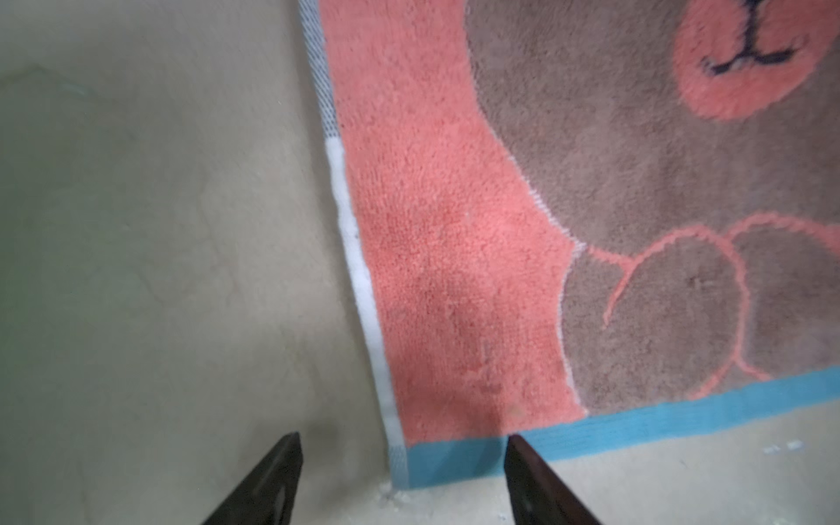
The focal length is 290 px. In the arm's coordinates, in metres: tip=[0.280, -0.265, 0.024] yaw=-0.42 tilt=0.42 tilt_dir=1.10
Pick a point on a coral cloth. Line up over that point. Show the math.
Coral cloth: pixel (584, 161)
Where the gripper would land: (400, 408)
Offset right in the image ≈ 0.062 m
Offset up in the image ≈ 0.079 m
Image right, in the arm's axes = (cos(yaw), sin(yaw)) = (cos(-0.42), sin(-0.42)) = (0.913, -0.408)
Image up, in the arm's axes = (-sin(yaw), cos(yaw)) = (0.408, 0.913)
Move = offset right × image right + offset up × image up = 0.062 × (0.913, -0.408) + 0.079 × (0.408, 0.913) = (0.089, 0.047) m
New position = tip + move = (0.280, -0.265) + (0.089, 0.047) = (0.369, -0.218) m
Distance to move = √(0.089² + 0.047²) = 0.101 m
Lined up before the move (within 0.02 m)? 0.101 ≥ 0.02, so no
